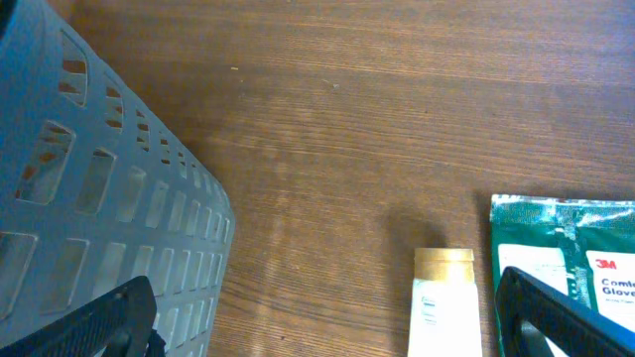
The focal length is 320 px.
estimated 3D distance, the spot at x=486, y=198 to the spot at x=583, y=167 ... 4 inches
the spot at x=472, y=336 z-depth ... 10 inches
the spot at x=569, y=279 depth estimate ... 11 inches
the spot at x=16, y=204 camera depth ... 4 inches
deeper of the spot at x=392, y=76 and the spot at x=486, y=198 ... the spot at x=392, y=76
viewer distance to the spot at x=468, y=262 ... 10 inches
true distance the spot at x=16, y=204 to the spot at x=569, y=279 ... 14 inches
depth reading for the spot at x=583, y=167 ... 12 inches
